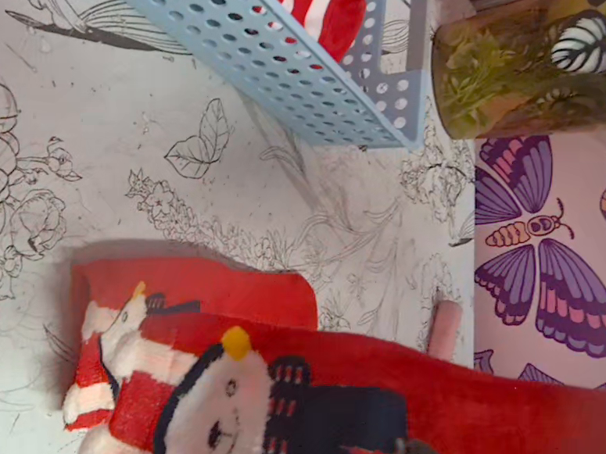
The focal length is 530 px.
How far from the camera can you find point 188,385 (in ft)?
0.708

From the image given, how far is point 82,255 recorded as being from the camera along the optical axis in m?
0.249

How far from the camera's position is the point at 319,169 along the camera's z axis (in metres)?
0.448

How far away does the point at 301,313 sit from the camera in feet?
1.331

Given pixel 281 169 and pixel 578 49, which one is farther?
pixel 578 49

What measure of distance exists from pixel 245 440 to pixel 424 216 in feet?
1.571

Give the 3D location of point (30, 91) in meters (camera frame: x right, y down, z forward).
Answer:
(-0.129, -0.060, 0.223)

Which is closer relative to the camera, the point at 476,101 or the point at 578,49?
the point at 578,49

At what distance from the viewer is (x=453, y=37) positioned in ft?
2.289

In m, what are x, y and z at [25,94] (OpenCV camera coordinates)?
(-0.130, -0.058, 0.221)

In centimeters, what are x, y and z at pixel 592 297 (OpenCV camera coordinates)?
(33.6, 7.4, 75.4)

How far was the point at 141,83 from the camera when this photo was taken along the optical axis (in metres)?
0.283

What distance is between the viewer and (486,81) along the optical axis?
0.668 m

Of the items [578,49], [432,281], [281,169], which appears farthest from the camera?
[432,281]

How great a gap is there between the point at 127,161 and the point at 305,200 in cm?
18.3

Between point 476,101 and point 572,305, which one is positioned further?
point 572,305

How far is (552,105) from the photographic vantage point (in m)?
0.648

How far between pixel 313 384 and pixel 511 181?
693 mm

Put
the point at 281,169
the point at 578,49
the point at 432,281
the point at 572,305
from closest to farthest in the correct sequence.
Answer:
the point at 281,169, the point at 578,49, the point at 432,281, the point at 572,305

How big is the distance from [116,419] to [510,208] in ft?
2.268

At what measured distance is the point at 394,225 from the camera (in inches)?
22.54

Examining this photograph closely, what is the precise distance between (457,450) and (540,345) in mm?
659

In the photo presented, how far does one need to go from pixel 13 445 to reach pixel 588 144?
76.9 cm
